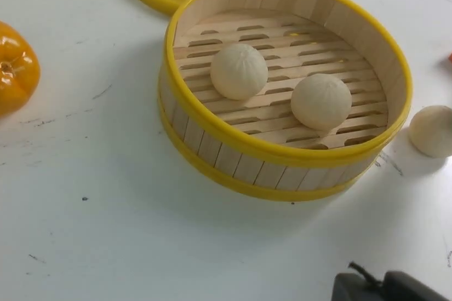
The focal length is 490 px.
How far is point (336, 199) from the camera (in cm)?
43.5
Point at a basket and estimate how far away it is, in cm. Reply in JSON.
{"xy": [242, 139], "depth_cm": 36.6}
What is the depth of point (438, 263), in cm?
41.3
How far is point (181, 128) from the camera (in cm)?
41.6
